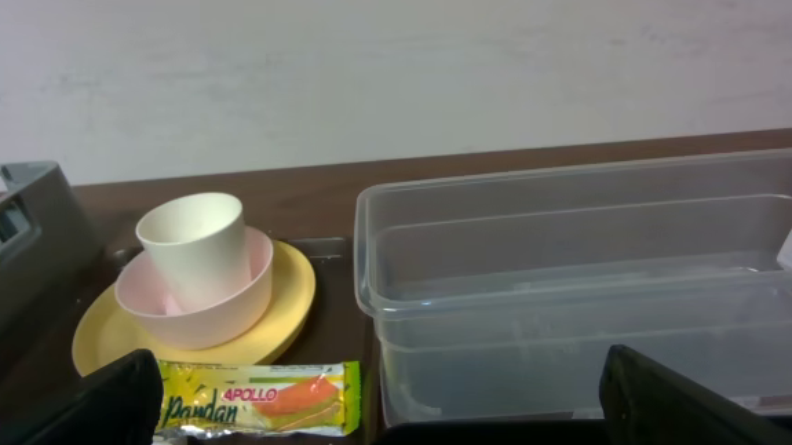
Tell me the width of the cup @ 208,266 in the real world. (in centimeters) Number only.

6.6

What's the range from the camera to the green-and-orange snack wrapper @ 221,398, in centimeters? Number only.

26.9

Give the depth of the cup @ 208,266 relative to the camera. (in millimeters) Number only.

309

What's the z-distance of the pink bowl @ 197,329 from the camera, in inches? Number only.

12.3

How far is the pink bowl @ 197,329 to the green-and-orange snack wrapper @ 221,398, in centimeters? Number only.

6.2

